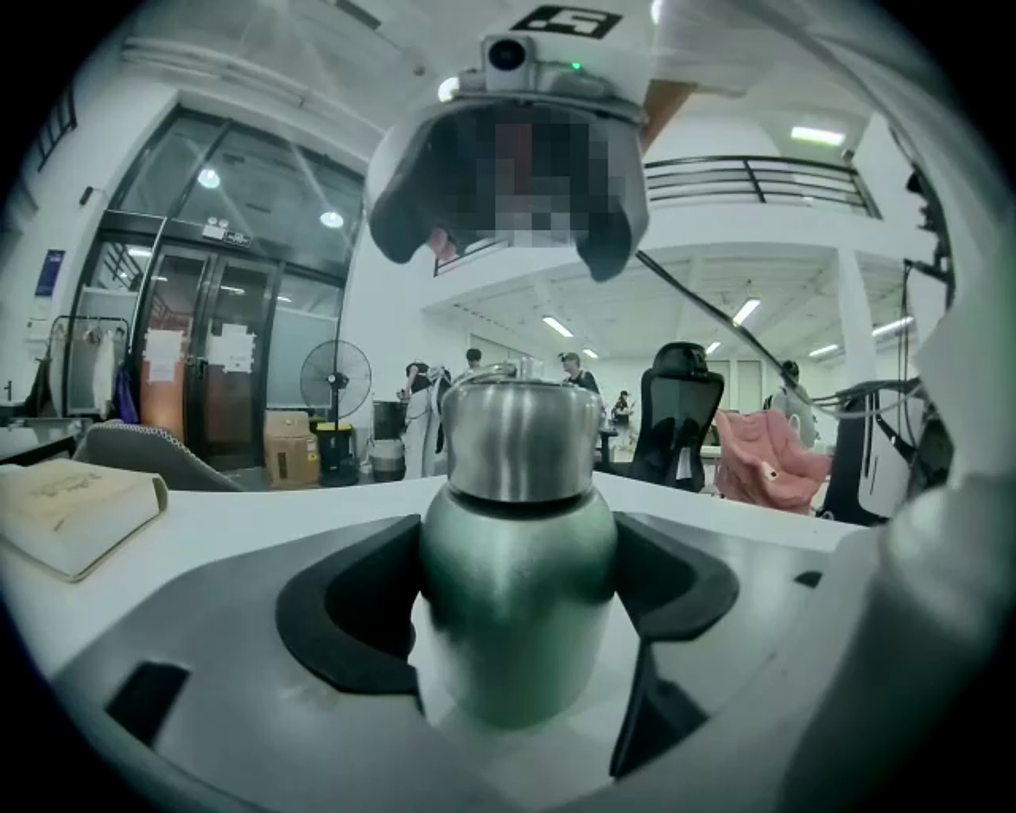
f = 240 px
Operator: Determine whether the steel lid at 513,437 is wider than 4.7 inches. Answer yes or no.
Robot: no
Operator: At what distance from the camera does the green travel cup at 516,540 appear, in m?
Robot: I'd estimate 0.066 metres.
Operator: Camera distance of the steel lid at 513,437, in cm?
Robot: Around 6.9 centimetres.
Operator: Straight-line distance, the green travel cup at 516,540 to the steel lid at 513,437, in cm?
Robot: About 3.1 centimetres apart.
